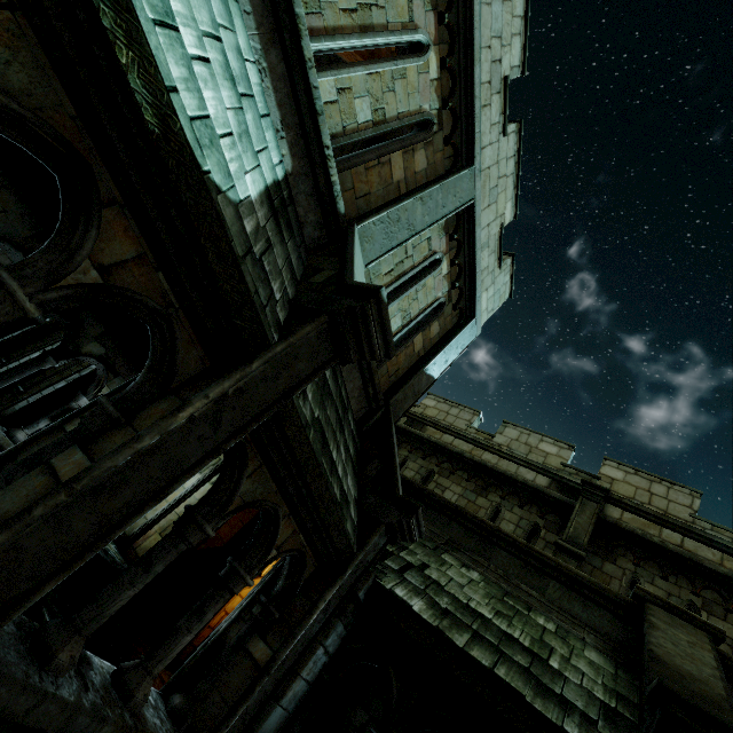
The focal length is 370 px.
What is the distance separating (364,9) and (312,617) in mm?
7168

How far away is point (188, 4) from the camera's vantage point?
87.9 inches

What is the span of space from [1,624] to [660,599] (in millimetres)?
7050

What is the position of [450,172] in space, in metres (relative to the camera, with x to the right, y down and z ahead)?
(1.49, -3.43, 6.48)

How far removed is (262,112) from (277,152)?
41 cm

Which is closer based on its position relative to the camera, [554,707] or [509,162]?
[554,707]

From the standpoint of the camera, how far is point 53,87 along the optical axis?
70.7 inches

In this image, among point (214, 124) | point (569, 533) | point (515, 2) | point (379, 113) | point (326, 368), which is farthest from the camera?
point (569, 533)

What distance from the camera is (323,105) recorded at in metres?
4.32

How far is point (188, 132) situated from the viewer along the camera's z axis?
202cm

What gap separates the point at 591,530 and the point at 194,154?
429 inches

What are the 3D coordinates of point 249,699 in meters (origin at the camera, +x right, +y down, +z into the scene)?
(-1.18, 3.35, 3.69)

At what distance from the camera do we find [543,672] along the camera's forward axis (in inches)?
161

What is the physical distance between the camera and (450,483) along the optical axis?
439 inches

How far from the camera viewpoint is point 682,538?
28.2 feet

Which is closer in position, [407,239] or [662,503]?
[407,239]

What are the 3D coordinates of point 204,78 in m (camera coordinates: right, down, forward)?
(-1.01, -1.80, 2.29)

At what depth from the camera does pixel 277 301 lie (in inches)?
122

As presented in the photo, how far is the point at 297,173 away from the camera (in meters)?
4.26

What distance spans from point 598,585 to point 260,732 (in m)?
4.90

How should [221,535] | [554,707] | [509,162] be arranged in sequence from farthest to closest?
1. [221,535]
2. [509,162]
3. [554,707]

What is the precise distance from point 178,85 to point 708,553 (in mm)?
12183

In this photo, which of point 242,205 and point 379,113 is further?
point 379,113
